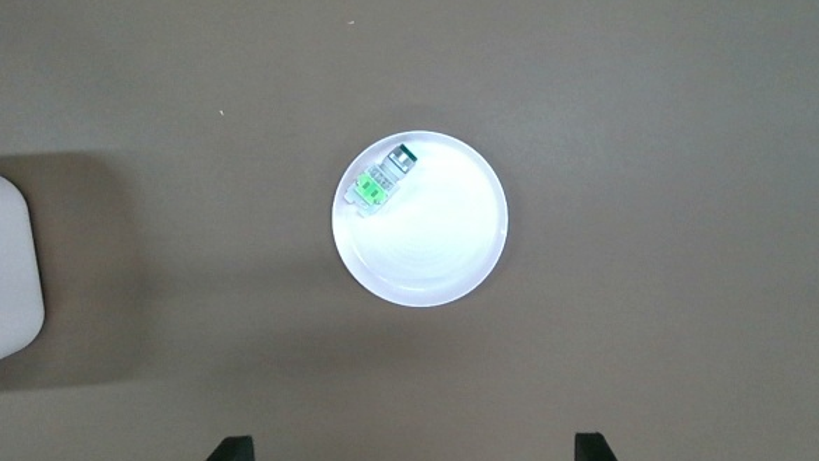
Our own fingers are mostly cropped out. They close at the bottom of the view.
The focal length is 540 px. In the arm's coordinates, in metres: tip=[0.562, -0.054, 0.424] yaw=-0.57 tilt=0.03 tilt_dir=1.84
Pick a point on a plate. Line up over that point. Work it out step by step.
Plate: pixel (424, 251)
Where the gripper would land: (446, 265)
Error right in the picture ~ -0.023 m
Error up in the picture ~ 0.016 m
Picture right, in the arm's axes = (cos(yaw), sin(yaw)) = (cos(-0.57), sin(-0.57)) = (0.842, -0.540)
Picture up, in the arm's axes = (-sin(yaw), cos(yaw)) = (0.540, 0.842)
Move = error right * picture right + error up * picture up = -0.023 * (0.842, -0.540) + 0.016 * (0.540, 0.842) = (-0.011, 0.026) m
New position = tip + move = (0.562, -0.054) + (-0.011, 0.026) = (0.551, -0.028) m
Length of the move = sqrt((-0.011)**2 + 0.026**2) = 0.028 m
Lined up already (within 0.02 m)? 0.028 >= 0.02, so no
